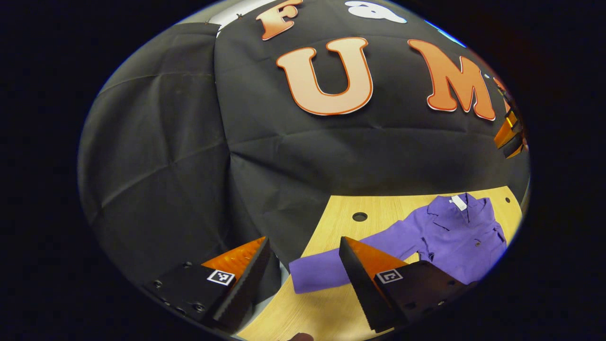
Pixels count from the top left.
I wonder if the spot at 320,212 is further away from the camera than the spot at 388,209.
Yes.
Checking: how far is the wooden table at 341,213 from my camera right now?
21.4 inches.
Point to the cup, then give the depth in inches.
Not visible.
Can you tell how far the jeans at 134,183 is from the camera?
No jeans in this image.
